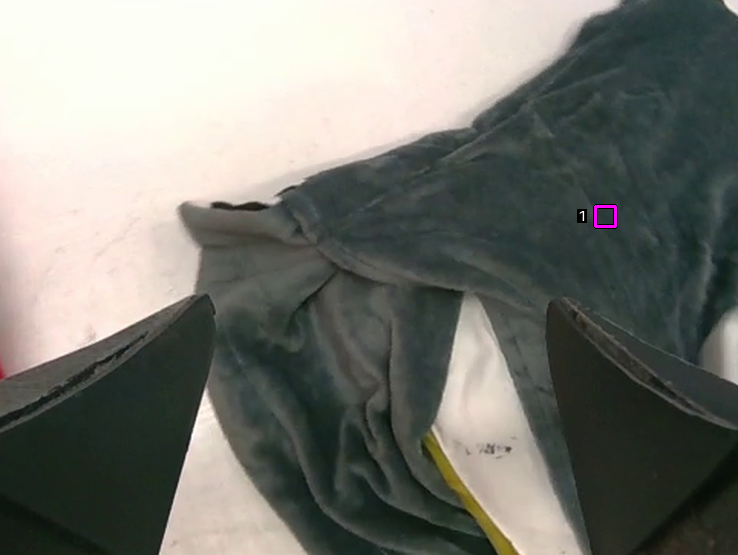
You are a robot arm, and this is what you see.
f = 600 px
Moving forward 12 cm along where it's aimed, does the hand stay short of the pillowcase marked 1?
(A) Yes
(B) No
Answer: A
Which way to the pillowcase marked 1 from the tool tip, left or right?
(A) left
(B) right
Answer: B
